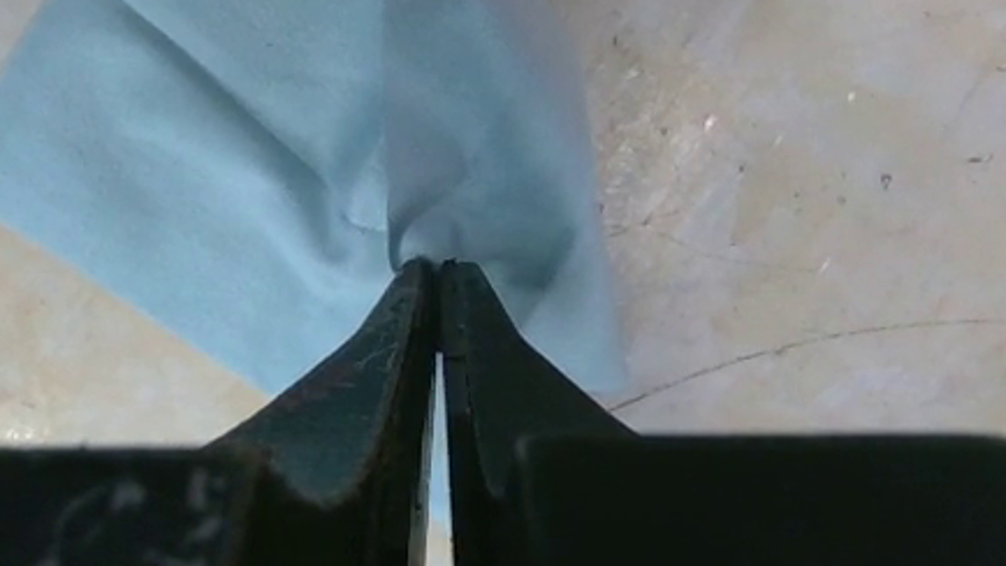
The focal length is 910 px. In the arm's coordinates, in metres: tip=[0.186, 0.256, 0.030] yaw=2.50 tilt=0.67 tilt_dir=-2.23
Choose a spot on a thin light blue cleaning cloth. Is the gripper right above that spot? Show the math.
Thin light blue cleaning cloth: at (295, 84)
Spot straight below the gripper: (445, 257)
Gap right in the image ≈ -0.027 m
Gap up in the image ≈ 0.030 m
Image right, in the arm's axes = (cos(yaw), sin(yaw)) = (cos(2.50), sin(2.50)) = (-0.801, 0.598)
Image up, in the arm's axes = (-sin(yaw), cos(yaw)) = (-0.598, -0.801)
Move = gap right × image right + gap up × image up = -0.027 × (-0.801, 0.598) + 0.030 × (-0.598, -0.801) = (0.004, -0.040) m
Target = tip + move = (0.186, 0.256) + (0.004, -0.040) = (0.190, 0.216) m
Distance to move = √(0.004² + (-0.040)²) = 0.040 m
Lined up (within 0.02 m)? 0.040 ≥ 0.02, so no
